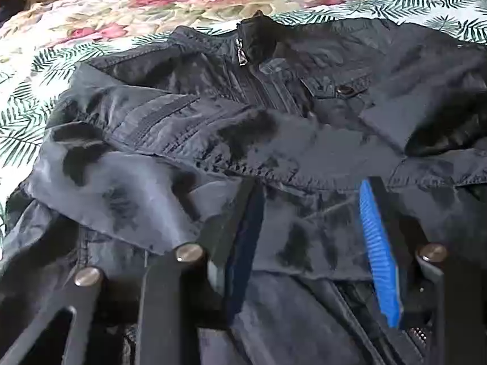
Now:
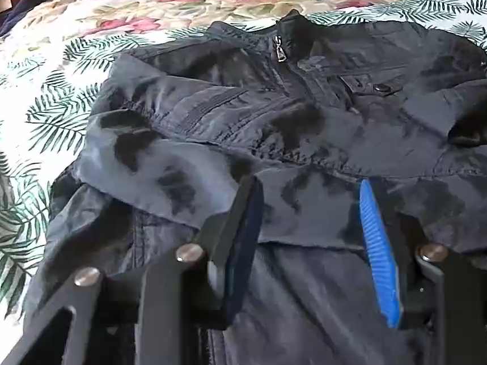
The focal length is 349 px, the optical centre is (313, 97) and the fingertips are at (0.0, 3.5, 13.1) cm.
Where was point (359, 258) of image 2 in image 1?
[296, 282]
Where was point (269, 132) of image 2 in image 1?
[215, 142]
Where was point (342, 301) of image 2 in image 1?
[273, 330]
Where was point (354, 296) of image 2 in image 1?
[285, 324]
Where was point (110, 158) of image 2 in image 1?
[59, 173]
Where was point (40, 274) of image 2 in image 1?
out of view
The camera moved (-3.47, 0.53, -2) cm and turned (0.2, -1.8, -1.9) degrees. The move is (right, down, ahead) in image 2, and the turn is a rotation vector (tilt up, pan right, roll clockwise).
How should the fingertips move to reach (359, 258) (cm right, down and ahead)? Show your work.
In image 1: (296, 282)
Lens distortion: too large to triangulate
Estimated depth: about 19.5 cm
Right of the camera: about 2.8 cm
Down from the camera: about 9.8 cm
Offset = (right, down, depth) - fingertips = (2.8, 9.8, 19.5) - (0.0, 3.5, 13.1) = (2.8, 6.3, 6.4) cm
Between the fingers? no
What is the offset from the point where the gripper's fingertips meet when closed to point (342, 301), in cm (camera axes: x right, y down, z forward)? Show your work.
In image 1: (273, 330)
Lens distortion: too large to triangulate
Estimated depth: about 16.4 cm
Right of the camera: about 1.6 cm
Down from the camera: about 11.0 cm
Offset = (right, down, depth) - fingertips = (1.6, 11.0, 16.4) - (0.0, 3.5, 13.1) = (1.6, 7.5, 3.3) cm
Between the fingers? no
